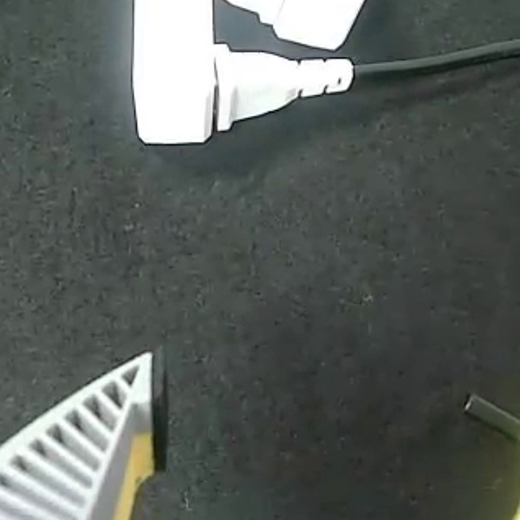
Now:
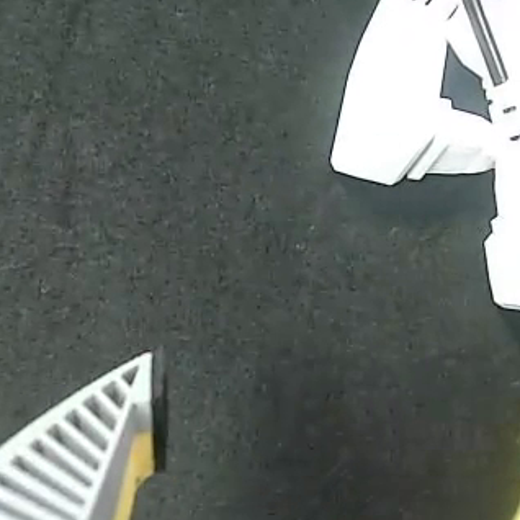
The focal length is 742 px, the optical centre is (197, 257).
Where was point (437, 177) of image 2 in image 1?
[247, 121]
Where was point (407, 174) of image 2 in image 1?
[215, 127]
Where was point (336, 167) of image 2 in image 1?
[146, 140]
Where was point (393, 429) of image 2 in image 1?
[257, 377]
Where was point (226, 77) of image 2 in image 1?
[21, 82]
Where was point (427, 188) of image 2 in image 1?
[241, 135]
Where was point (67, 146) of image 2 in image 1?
out of view
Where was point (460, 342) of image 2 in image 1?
[304, 274]
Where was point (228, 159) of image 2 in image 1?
[40, 162]
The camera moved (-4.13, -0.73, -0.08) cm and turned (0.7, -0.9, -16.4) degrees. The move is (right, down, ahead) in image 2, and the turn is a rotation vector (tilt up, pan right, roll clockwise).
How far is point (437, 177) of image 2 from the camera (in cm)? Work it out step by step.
Match in image 1: (247, 121)
Lens distortion: small
With the camera's turn undone = (247, 121) rotated by (-0.7, 0.9, 16.4) degrees = (294, 151)
Parallax in x = 294 − 437 = -143 px
Pixels from centre = 294 − 197 = 97 px
Depth = (focal length × move right − pixels from centre × move ahead) ÷ parallax = (742 × (-4.13) − 97 × (-0.08)) ÷ (-143) = (-3064.46 − (-7.76)) ÷ (-143) = -3056.7 ÷ (-143) = 21.4 cm
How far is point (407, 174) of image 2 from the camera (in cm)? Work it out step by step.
Match in image 1: (215, 127)
Lens distortion: small
With the camera's turn undone = (215, 127) rotated by (-0.7, 0.9, 16.4) degrees = (261, 148)
Parallax in x = 261 − 407 = -146 px
Pixels from centre = 261 − 197 = 64 px
Depth = (focal length × move right − pixels from centre × move ahead) ÷ parallax = (742 × (-4.13) − 64 × (-0.08)) ÷ (-146) = (-3064.46 − (-5.12)) ÷ (-146) = -3059.34 ÷ (-146) = 21.0 cm
